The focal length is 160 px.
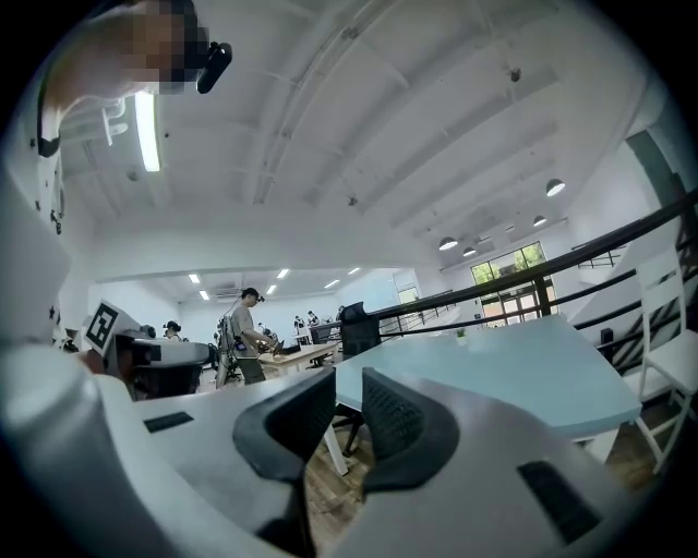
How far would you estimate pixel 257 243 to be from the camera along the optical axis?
2.62m

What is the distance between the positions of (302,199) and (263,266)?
1708 millimetres

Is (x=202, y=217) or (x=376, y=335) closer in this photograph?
(x=376, y=335)

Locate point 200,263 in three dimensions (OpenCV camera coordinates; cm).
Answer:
(-225.3, -31.0, 198.2)

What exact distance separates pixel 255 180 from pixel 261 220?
74.6 centimetres

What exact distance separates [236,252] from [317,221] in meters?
1.83

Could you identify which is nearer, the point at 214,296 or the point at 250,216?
the point at 250,216

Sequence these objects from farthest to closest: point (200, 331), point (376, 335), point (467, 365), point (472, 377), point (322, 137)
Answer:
1. point (200, 331)
2. point (322, 137)
3. point (376, 335)
4. point (467, 365)
5. point (472, 377)

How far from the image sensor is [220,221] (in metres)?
2.27

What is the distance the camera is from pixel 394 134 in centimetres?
222.3

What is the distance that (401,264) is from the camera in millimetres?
5168

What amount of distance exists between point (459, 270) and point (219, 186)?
27.100 feet

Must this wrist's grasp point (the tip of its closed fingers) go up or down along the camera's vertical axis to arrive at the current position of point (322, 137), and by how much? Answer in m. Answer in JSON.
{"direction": "up", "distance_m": 2.273}

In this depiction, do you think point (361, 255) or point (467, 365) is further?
point (361, 255)

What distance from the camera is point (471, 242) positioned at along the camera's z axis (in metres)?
5.69

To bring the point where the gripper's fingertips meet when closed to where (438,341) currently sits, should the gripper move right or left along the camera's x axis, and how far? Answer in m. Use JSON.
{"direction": "right", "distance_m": 0.552}

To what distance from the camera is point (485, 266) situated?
5541mm

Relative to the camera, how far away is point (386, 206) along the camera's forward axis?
4317 mm

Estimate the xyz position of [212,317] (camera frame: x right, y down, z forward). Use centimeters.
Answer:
(-526.0, 130.5, 519.3)

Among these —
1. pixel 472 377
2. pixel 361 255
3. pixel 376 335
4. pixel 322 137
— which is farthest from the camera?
pixel 361 255

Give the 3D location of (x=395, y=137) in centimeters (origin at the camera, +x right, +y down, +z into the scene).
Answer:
(81.0, -257.8, 229.8)

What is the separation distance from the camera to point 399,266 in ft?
17.05

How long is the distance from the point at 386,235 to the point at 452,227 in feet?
10.20

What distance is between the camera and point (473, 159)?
2.82m

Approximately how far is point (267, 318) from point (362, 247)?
167.39 inches

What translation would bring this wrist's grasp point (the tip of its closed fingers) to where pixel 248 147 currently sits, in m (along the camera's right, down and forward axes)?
(-1.393, -1.937, 1.575)

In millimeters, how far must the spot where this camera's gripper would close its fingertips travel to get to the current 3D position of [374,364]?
834
